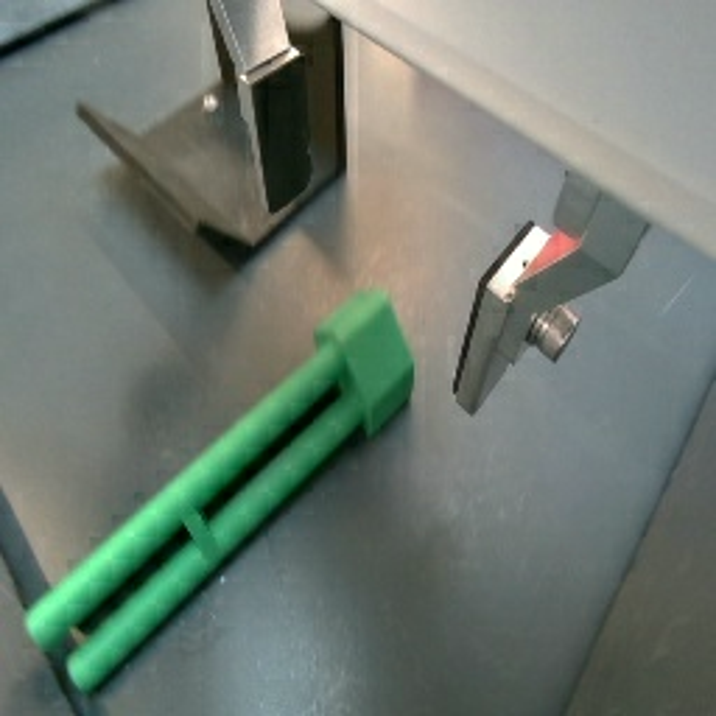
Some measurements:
I want to know how far the spot at pixel (672, 569) is from the camera. (Unit: inches) Answer in JSON.
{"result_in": 5.9}

Tell me the distance from the camera to the spot at pixel (183, 362). (Unit: inches) Answer in JSON.
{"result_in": 8.5}

I'd like the distance from the camera to the spot at pixel (74, 239). (Unit: inches) Answer in JSON.
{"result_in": 10.1}

Depth order question: does the spot at pixel (93, 152) come after the spot at pixel (202, 468) going away from the camera? Answer in JSON.
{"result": true}

How far from the camera would you say the spot at pixel (356, 625) is (inches)? Answer in JSON.
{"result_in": 6.3}

